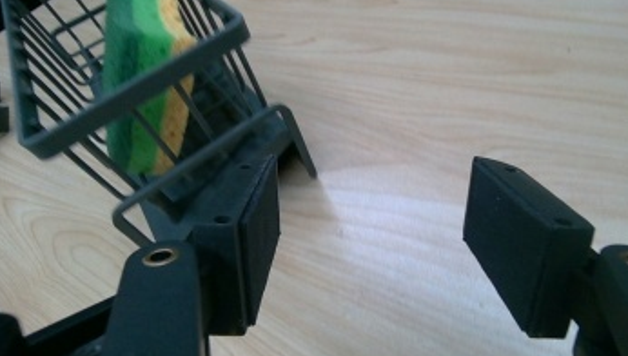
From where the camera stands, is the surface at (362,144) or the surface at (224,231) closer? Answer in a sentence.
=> Of the two, the surface at (362,144) and the surface at (224,231), the one nearest the camera is the surface at (224,231).
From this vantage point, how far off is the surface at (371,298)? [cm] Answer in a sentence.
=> The distance between the camera and the surface at (371,298) comes out to 17.8cm.
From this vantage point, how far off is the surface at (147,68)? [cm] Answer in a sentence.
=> The z-distance from the camera to the surface at (147,68) is 16.1cm.
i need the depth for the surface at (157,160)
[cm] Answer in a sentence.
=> The camera sees the surface at (157,160) at a depth of 17.4cm.
